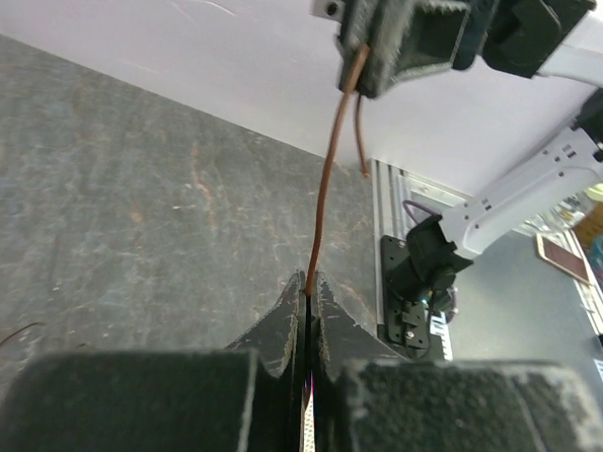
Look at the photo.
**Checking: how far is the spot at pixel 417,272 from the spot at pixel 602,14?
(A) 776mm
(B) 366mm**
B

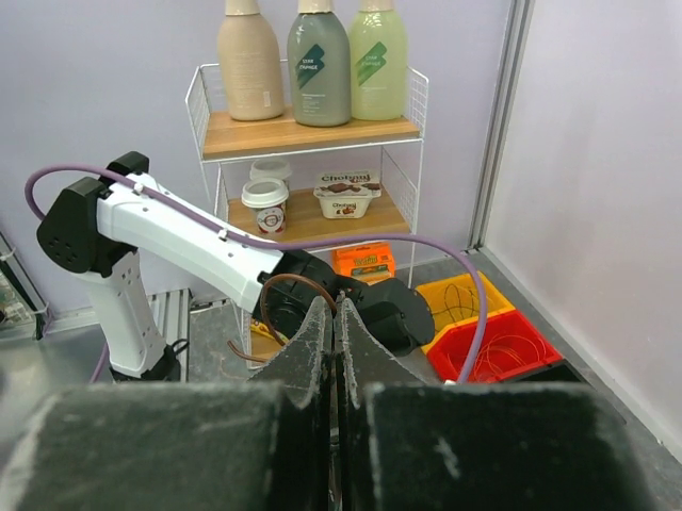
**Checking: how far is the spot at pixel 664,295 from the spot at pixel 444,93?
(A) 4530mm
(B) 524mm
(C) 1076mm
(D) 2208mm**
B

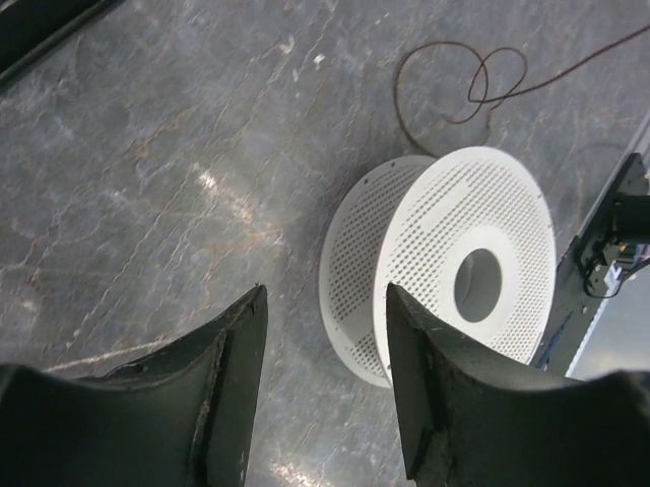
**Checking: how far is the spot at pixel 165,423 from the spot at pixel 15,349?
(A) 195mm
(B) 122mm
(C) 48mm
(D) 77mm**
A

